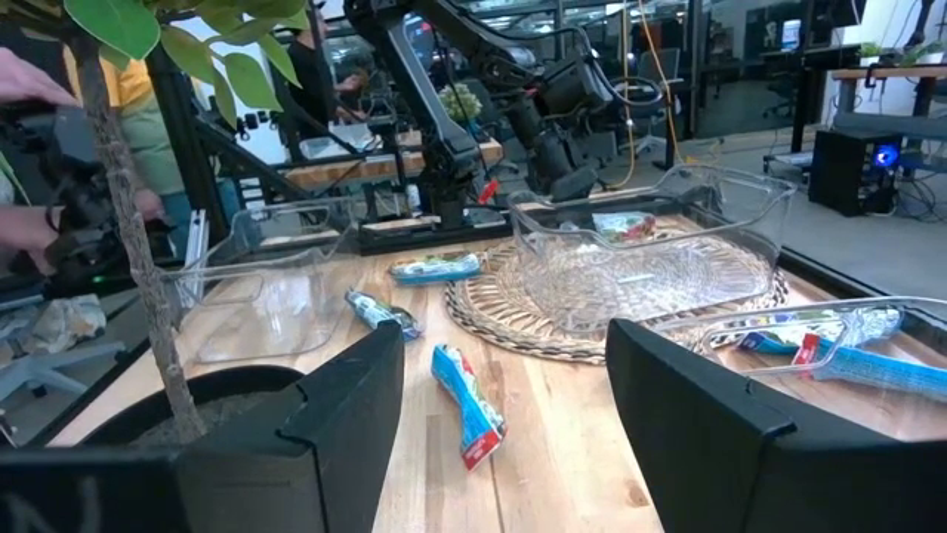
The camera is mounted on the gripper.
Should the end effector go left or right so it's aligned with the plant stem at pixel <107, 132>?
left
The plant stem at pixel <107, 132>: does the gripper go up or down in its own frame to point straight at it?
up
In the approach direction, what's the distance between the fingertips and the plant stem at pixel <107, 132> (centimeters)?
8.4 centimeters
